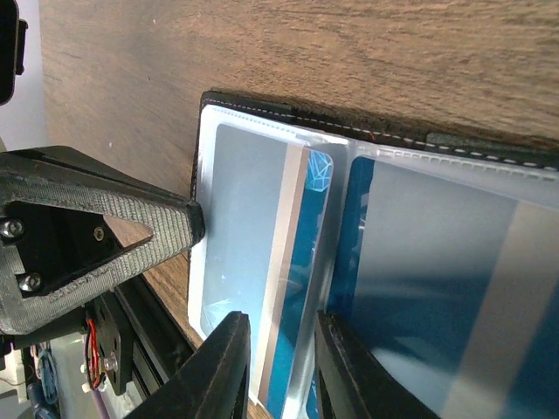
Question: Depth reading at the spot at [463, 379]? Roughly is fine.
Answer: 3 inches

Question: Estimate depth: the spot at [427, 390]. Roughly is fine.
Answer: 3 inches

Question: Need depth of the spot at [389, 240] from the camera. Roughly is fine.
Answer: 3 inches

Question: Between the spot at [104, 356] and the spot at [440, 181], what's the distance? Roughly is fine.
Answer: 12 inches

Question: quick check: the spot at [104, 356] or the spot at [534, 297] closer to cam?
Answer: The spot at [534, 297]

Question: Find the depth of the spot at [354, 240]. Roughly is fine.
Answer: 3 inches

